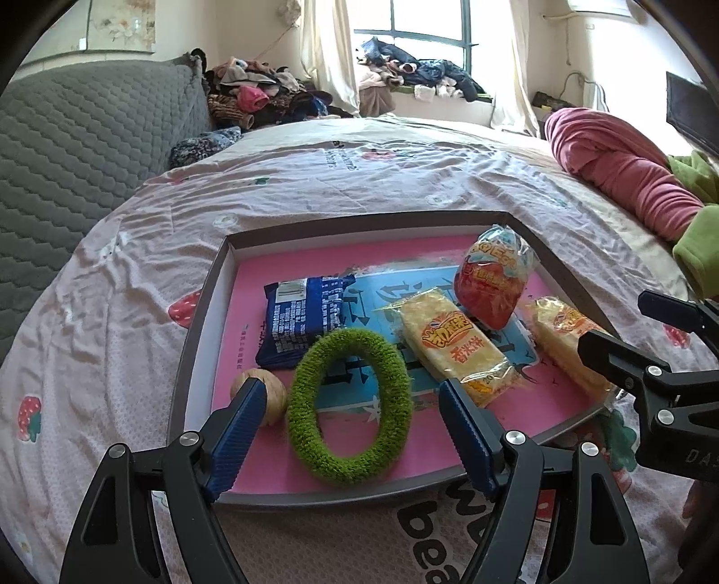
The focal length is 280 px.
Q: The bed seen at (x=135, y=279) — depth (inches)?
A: 9.8
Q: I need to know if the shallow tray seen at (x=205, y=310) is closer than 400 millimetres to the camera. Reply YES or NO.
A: YES.
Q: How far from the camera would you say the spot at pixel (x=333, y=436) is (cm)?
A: 14.3
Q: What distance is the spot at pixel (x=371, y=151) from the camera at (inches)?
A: 21.3
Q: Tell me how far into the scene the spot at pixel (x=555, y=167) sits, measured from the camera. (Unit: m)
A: 0.603
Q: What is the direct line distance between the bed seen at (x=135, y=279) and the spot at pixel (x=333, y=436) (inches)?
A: 11.3
